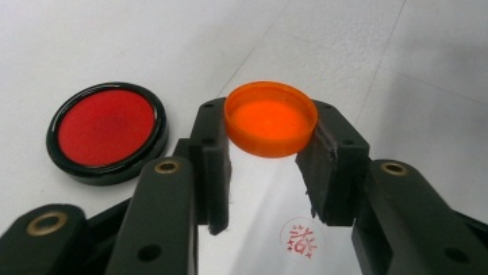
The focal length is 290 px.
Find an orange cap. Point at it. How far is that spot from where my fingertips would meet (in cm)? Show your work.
Where the fingertips would meet: at (257, 139), depth ≈ 10.8 cm
Orange cap: at (269, 118), depth ≈ 8.1 cm
Forward = object depth − fingertip depth = 8.1 − 10.8 = -2.7 cm
Right of the fingertips ≈ 0.2 cm
Down from the fingertips ≈ -0.4 cm
Straight-line distance = √(forward² + right² + down²) = √((-2.7)² + 0.2² + (-0.4)²) = 2.7 cm
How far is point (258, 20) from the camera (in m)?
0.250
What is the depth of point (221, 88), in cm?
20.9
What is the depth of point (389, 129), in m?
0.193
